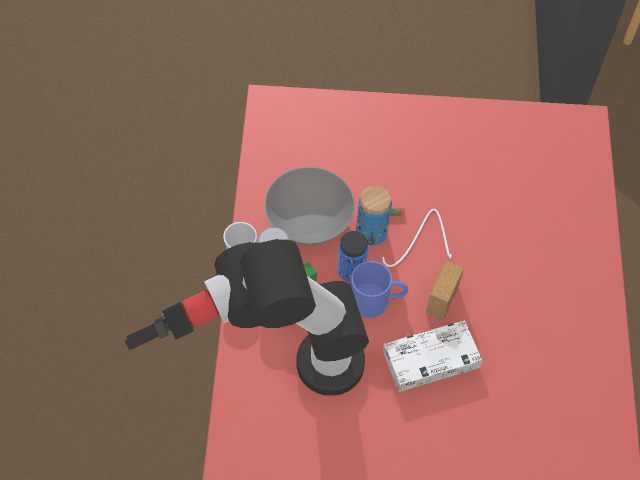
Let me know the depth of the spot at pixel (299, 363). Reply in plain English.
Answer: The camera's distance to the spot at pixel (299, 363) comes out to 2.16 meters.
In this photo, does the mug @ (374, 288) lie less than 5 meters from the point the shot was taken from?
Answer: yep
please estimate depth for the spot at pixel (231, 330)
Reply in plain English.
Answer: The camera sees the spot at pixel (231, 330) at a depth of 2.24 meters.
